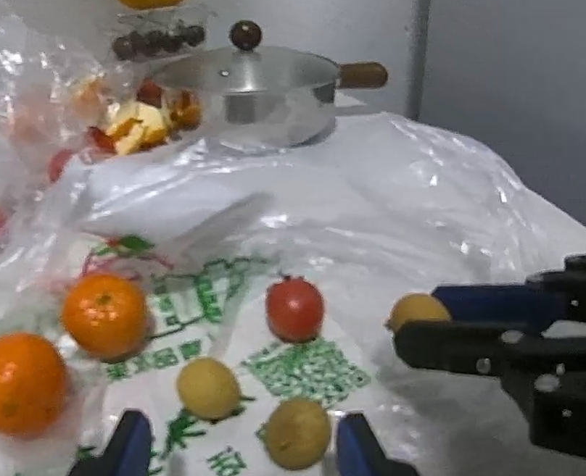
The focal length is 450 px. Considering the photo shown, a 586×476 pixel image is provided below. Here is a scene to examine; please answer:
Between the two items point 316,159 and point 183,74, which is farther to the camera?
point 183,74

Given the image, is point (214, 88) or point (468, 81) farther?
point (468, 81)

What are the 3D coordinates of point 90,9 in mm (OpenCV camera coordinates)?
(-251, -314, 489)

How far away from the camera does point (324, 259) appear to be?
0.794 feet

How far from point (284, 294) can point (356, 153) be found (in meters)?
0.079

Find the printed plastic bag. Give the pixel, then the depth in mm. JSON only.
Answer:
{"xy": [170, 352], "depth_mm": 200}

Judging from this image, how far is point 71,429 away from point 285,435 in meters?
0.092

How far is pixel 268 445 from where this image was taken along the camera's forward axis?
0.153 meters

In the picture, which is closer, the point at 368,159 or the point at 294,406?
the point at 294,406

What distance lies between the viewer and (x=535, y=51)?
1.460ft

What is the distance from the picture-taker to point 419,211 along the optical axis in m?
0.224

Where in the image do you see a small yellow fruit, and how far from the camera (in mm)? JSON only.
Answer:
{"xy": [298, 432], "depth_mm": 149}

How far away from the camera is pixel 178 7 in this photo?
0.454 m

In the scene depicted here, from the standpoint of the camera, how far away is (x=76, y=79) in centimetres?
37.2

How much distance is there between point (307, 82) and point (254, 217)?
177 mm

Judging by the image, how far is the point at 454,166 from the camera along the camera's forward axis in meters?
0.224

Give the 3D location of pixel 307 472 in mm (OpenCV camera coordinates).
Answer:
(8, 89, 154)

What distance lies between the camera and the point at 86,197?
6.96 inches

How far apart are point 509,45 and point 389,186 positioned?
0.401 m
